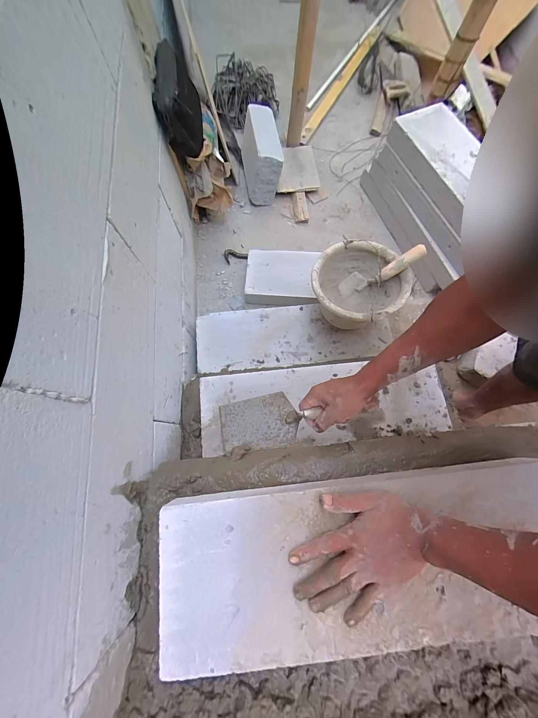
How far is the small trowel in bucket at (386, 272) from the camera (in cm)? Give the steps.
Edges: (338, 290), (426, 252)
True size ~ 26.9 cm
Size in pixels = sqrt((426 - 338)**2 + (290 - 252)**2) = 96 px
Focal length ~ 280 px
Distance = focal length * true size / size in pixels = 280 * 26.9 / 96 = 78.5 cm
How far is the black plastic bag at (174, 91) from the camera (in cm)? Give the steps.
Edges: (156, 47), (199, 155)
True size ~ 36.4 cm
Size in pixels = sqrt((199 - 156)**2 + (155 - 47)**2) = 116 px
Distance = focal length * true size / size in pixels = 280 * 36.4 / 116 = 87.9 cm
